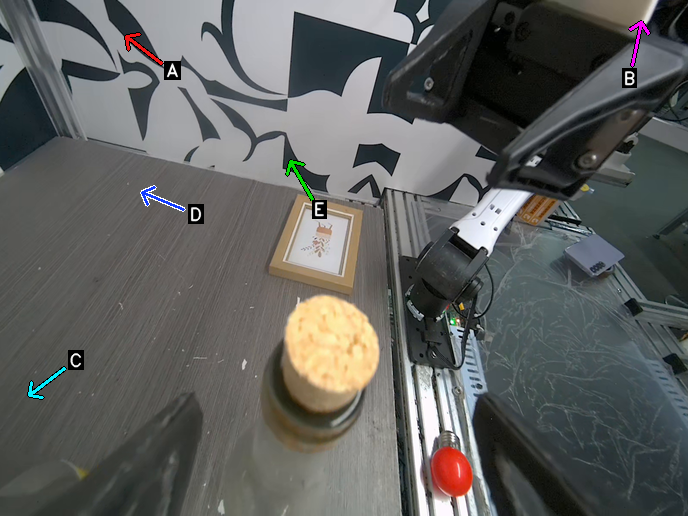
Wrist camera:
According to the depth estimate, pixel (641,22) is 12 cm from the camera.
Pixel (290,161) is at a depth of 67 cm.
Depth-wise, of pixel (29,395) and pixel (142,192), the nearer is pixel (29,395).
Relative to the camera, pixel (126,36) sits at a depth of 50 cm.
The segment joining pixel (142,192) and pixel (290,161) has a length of 31 cm.
